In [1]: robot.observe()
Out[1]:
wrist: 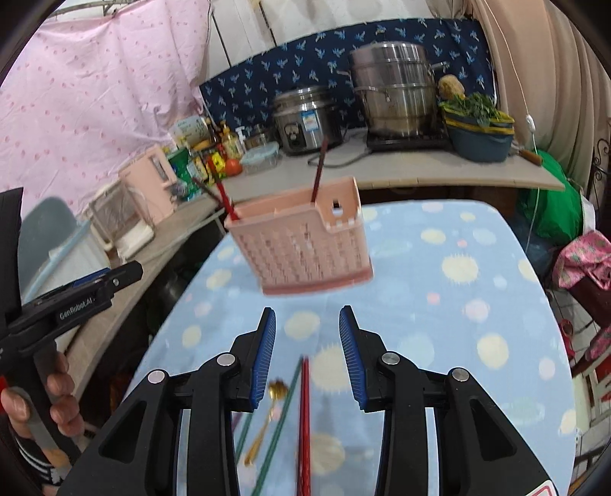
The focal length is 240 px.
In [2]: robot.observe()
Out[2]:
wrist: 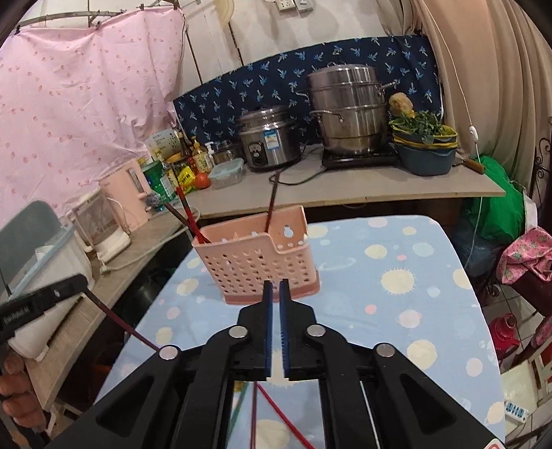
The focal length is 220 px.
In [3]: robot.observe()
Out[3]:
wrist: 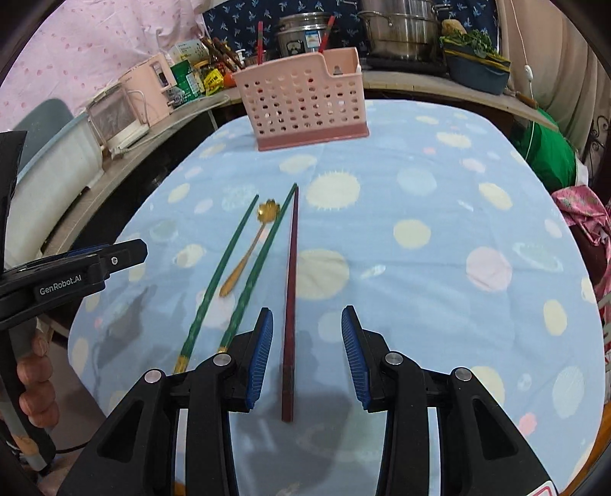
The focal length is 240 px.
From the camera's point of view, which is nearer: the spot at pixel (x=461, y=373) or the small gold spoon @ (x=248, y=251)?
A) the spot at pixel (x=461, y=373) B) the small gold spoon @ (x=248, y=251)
A)
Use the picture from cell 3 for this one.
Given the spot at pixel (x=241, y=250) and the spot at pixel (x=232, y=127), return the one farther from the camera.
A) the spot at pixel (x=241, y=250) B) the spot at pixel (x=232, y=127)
B)
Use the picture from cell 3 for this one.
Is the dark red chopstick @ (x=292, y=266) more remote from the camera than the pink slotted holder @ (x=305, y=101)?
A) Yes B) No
B)
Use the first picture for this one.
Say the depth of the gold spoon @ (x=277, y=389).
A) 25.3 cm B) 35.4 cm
A)
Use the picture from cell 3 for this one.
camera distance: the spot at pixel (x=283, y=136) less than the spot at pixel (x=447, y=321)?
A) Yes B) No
B)
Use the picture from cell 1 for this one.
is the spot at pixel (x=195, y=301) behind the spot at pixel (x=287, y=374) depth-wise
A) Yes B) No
A)
